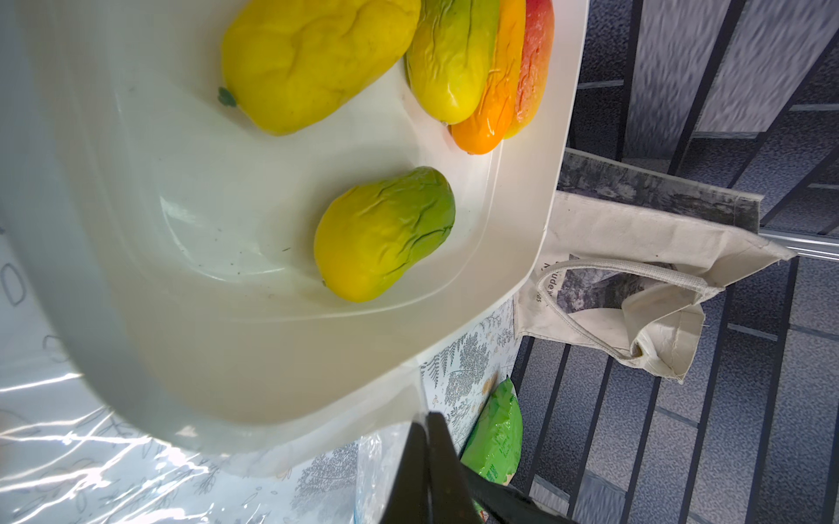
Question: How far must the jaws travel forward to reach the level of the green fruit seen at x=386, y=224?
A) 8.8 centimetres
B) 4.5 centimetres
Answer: A

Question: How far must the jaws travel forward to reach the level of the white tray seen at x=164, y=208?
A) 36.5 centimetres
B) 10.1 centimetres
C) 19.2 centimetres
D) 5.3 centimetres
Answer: D

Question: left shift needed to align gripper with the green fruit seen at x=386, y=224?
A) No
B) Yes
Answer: B

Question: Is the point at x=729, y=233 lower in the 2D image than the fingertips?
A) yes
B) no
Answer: B

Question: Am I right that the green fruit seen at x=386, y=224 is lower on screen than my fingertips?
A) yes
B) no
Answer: B

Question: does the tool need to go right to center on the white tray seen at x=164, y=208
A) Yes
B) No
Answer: B

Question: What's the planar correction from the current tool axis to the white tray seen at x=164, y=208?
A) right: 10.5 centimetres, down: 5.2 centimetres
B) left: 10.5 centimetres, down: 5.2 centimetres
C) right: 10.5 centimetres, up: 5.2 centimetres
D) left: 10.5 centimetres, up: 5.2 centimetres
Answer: D

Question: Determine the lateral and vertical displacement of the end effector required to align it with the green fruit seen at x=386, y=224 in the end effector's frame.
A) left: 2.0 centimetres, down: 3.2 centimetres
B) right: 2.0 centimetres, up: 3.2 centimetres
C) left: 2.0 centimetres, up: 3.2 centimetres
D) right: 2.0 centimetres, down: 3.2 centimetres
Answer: C

